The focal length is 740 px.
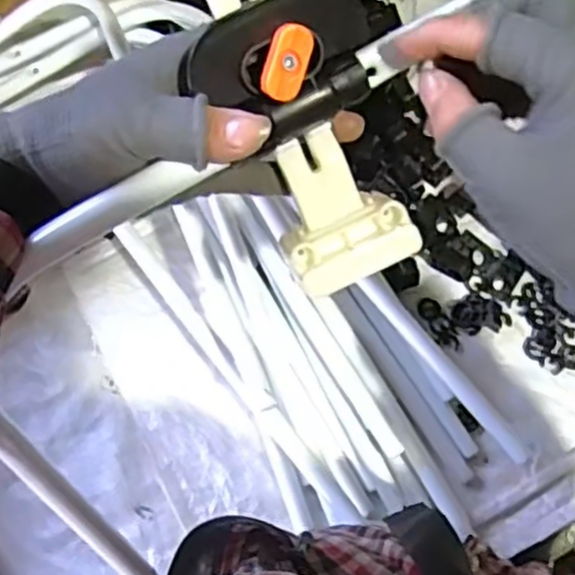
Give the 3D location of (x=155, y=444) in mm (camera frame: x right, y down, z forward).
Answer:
(-116, 139, 658)

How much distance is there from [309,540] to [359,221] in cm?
20.8

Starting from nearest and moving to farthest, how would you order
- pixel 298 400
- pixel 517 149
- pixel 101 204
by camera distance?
pixel 517 149 < pixel 101 204 < pixel 298 400

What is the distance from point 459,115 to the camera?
0.970 ft

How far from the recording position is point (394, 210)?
362 millimetres

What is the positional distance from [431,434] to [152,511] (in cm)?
24.9

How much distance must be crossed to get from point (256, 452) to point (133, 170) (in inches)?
14.52

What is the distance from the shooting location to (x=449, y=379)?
23.73 inches

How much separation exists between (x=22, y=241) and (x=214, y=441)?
374 millimetres

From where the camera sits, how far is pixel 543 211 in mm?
280

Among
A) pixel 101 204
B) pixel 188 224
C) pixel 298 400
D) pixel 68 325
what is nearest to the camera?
pixel 101 204

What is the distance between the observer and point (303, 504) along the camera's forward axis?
60.0 cm

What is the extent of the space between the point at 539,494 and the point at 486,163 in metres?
0.397

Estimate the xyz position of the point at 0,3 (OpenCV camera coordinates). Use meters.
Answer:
(-0.315, -0.311, 0.834)

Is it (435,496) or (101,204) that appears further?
(435,496)

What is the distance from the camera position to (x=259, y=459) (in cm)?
63.4

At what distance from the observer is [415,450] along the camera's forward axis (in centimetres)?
59.1

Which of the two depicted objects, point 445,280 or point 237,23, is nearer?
point 237,23

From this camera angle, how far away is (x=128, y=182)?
0.326 meters

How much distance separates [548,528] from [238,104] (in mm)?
433

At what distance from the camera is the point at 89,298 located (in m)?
0.720

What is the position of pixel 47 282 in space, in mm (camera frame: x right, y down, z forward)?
(-227, -4, 712)

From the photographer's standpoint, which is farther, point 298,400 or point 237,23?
point 298,400
